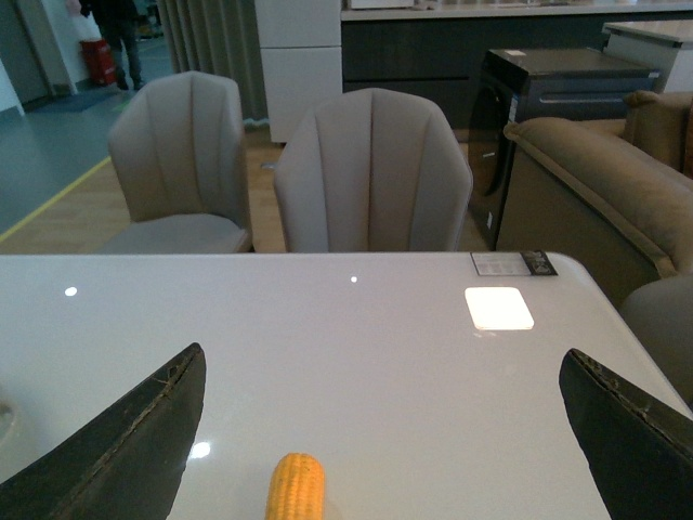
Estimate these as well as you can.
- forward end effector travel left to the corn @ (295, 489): 0.144 metres.
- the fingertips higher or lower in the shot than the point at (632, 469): Higher.
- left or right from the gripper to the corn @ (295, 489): Left.
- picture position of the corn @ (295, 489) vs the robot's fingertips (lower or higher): Lower.
